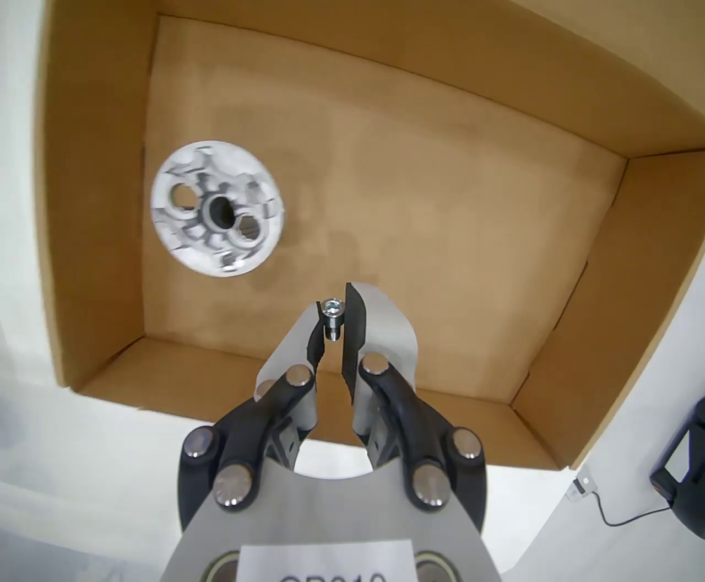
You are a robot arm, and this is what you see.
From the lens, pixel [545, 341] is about 8 inches away.
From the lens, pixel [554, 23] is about 3 inches away.
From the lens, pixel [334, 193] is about 6 inches away.
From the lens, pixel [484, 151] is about 6 inches away.
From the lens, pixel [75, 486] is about 10 inches away.
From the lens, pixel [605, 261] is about 7 inches away.
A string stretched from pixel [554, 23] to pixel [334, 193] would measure 5 inches.
